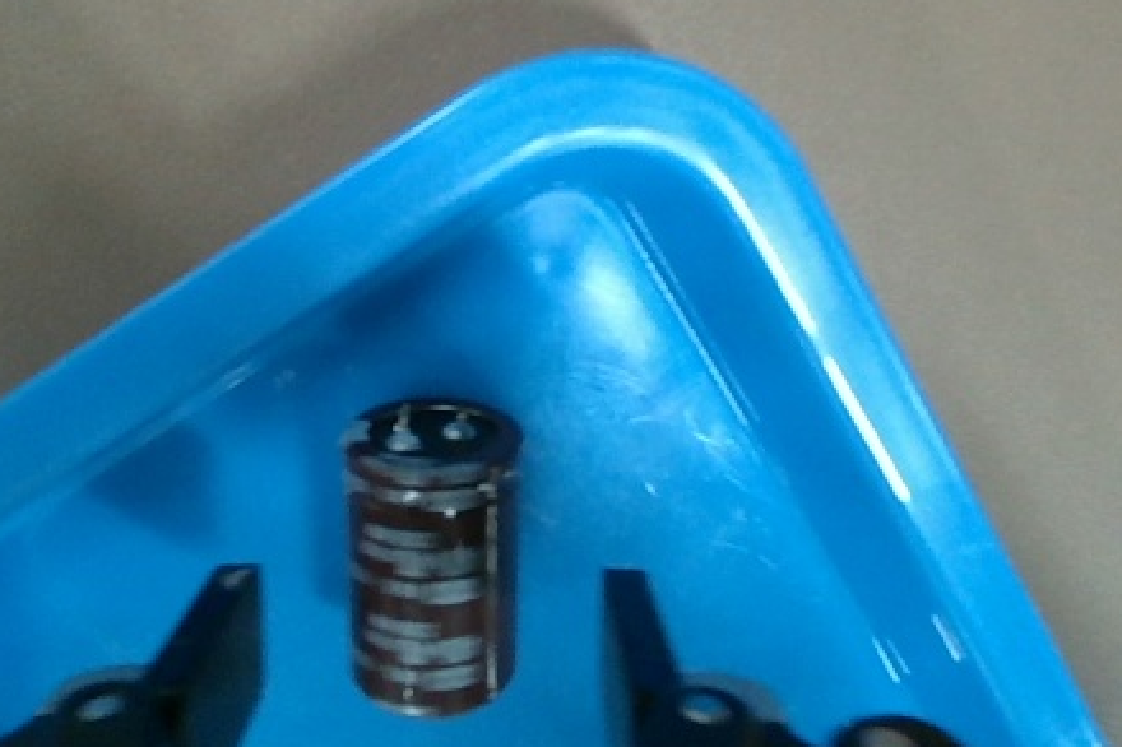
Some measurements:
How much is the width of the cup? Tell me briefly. This photo doesn't show any cup.
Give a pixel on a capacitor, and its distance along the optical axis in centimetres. [432, 546], 14.7 cm
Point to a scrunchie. No scrunchie in view, so I can't say.
